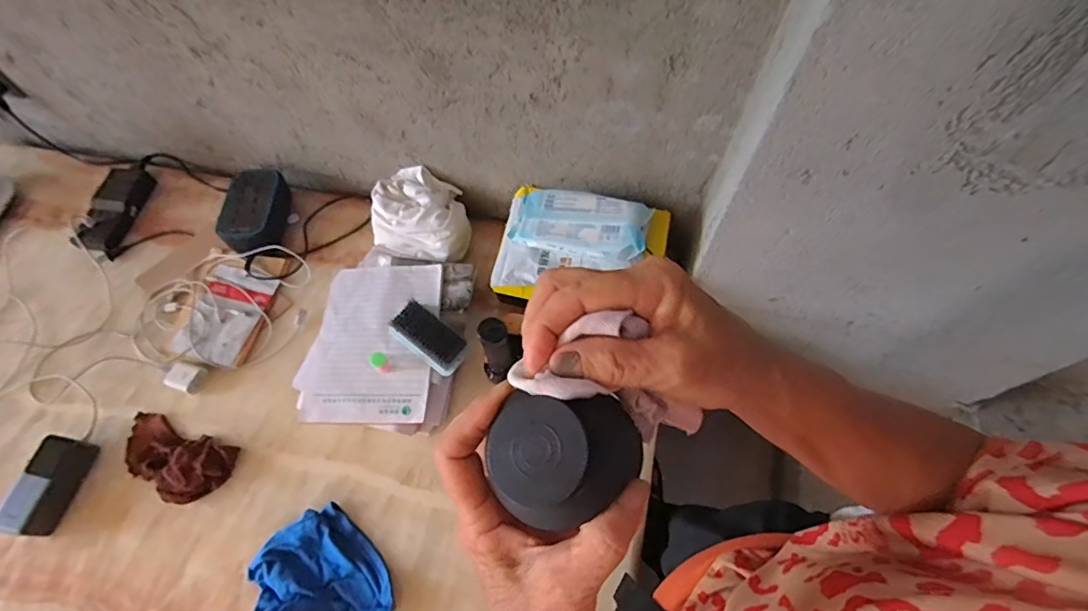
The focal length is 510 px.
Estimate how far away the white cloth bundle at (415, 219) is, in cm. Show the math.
Edge pixels: (370, 222), (470, 222)
Physical span ~ 17.2 cm
Span in pixels = 470 - 370 = 100 px
Distance = focal length * physical span / span in pixels = 510 * 17.2 / 100 = 87.7 cm
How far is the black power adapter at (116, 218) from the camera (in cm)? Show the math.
Edge pixels: (139, 167), (88, 250)
Physical span ~ 18.0 cm
Span in pixels = sqrt((139 - 88)**2 + (250 - 167)**2) = 97 px
Distance = focal length * physical span / span in pixels = 510 * 18.0 / 97 = 94.6 cm
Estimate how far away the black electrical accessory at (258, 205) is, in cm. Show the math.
Edge pixels: (247, 169), (247, 252)
Physical span ~ 14.6 cm
Span in pixels = 252 - 169 = 83 px
Distance = focal length * physical span / span in pixels = 510 * 14.6 / 83 = 89.7 cm
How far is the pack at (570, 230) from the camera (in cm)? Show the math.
Edge pixels: (511, 213), (645, 234)
Physical span ~ 20.2 cm
Span in pixels = sqrt((645 - 511)**2 + (234 - 213)**2) = 136 px
Distance = focal length * physical span / span in pixels = 510 * 20.2 / 136 = 75.8 cm
